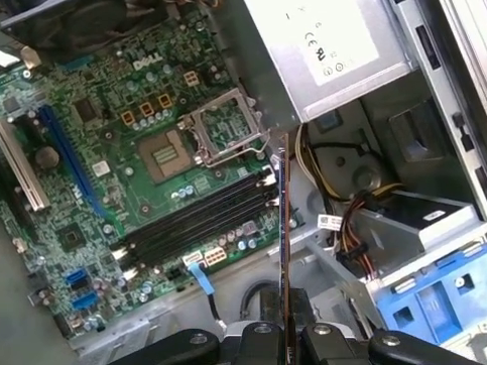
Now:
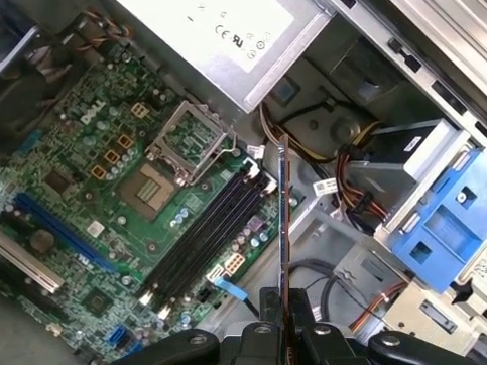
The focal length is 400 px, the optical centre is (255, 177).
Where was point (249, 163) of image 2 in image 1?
[268, 171]
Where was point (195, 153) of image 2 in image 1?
[222, 140]
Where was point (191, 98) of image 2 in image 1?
[241, 88]
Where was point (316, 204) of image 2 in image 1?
[312, 234]
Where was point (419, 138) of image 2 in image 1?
[442, 213]
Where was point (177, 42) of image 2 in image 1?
[267, 31]
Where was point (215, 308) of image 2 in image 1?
[177, 291]
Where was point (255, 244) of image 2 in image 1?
[241, 247]
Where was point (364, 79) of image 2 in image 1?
[416, 138]
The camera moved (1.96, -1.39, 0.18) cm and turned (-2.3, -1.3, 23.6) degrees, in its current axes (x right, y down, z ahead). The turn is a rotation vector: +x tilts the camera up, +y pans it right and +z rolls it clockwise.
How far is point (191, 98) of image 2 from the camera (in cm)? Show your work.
Match in image 1: (241, 88)
Lens distortion: small
Without the rotation = (241, 88) rotated by (2.3, 1.3, -23.6) degrees = (212, 83)
Disparity in x = 212 − 191 = 21 px
Pixels from centre = 212 − 255 = -43 px
Depth = (focal length × move right − pixels from centre × move ahead) / disparity = (400 × 1.96 − (-43) × 0.18) / 21 = (784 − (-7.74)) / 21 = 791.74 / 21 = 37.7 cm
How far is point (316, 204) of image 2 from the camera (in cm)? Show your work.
Match in image 1: (312, 234)
Lens distortion: small
Without the rotation = (312, 234) rotated by (2.3, 1.3, -23.6) degrees = (336, 189)
Disparity in x = 336 − 316 = 20 px
Pixels from centre = 336 − 255 = 81 px
Depth = (focal length × move right − pixels from centre × move ahead) / disparity = (400 × 1.96 − 81 × 0.18) / 20 = (784 − 14.58) / 20 = 769.42 / 20 = 38.5 cm
